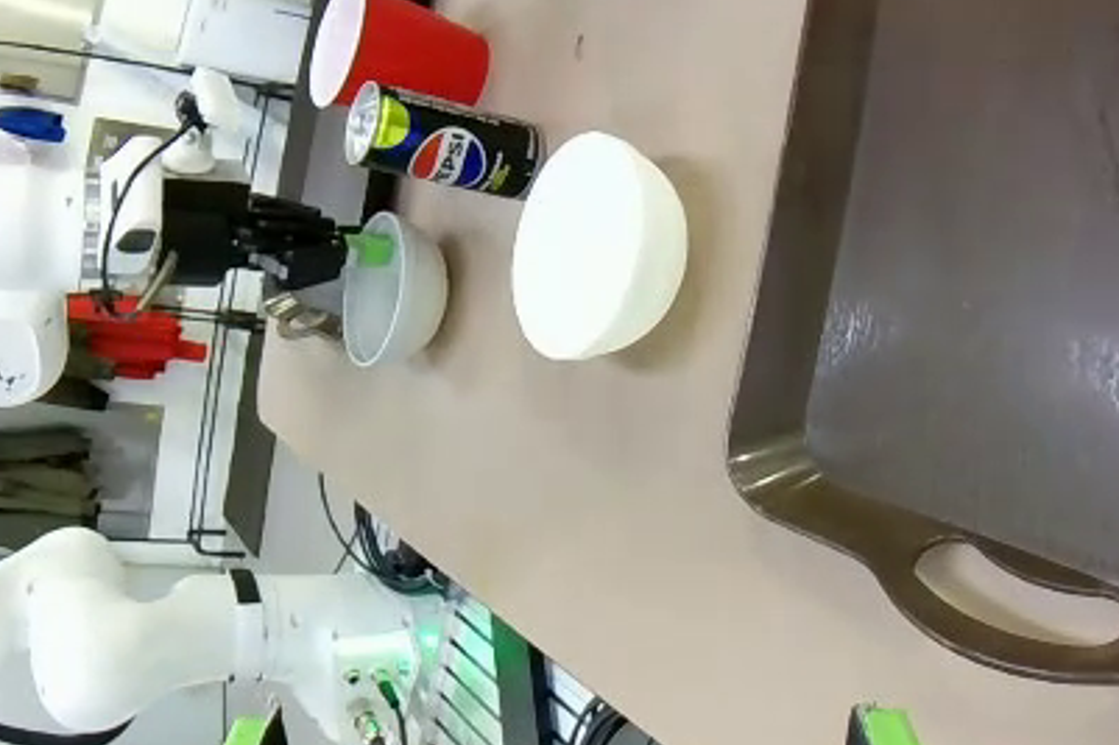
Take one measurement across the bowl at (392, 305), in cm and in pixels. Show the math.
Actual span ≈ 10.3 cm
Edges: (396, 216), (396, 361)
Span in the image = 361 − 216 = 145 px
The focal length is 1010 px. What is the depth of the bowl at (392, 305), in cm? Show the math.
Distance from the camera = focal length × actual span / span in the image = 1010 × 10.3 / 145 = 71.7 cm
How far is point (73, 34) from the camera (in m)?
3.615
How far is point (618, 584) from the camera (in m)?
0.517
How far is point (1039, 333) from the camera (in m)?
0.316
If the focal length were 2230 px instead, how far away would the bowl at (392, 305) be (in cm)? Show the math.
Distance from the camera = focal length × actual span / span in the image = 2230 × 10.3 / 145 = 158.4 cm
